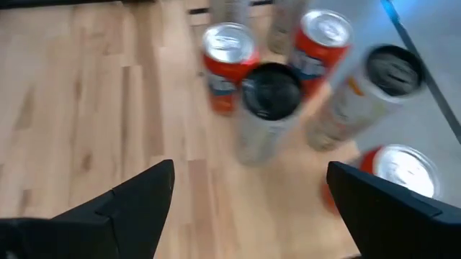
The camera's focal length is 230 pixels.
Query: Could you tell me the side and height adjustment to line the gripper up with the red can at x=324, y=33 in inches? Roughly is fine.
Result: Right: 3 inches, up: 3 inches.
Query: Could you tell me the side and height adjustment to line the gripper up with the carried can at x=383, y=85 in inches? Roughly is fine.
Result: Right: 5 inches, up: 1 inch.
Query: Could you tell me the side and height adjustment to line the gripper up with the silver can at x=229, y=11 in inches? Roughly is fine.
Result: Left: 1 inch, up: 4 inches.
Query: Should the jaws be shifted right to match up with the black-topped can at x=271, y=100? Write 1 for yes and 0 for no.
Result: 1
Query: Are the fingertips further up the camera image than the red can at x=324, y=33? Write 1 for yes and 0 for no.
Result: 0.
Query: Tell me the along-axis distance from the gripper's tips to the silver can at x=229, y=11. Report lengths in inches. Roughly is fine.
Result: 9 inches.
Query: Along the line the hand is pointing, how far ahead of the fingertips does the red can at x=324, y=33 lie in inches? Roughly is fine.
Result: 7 inches.
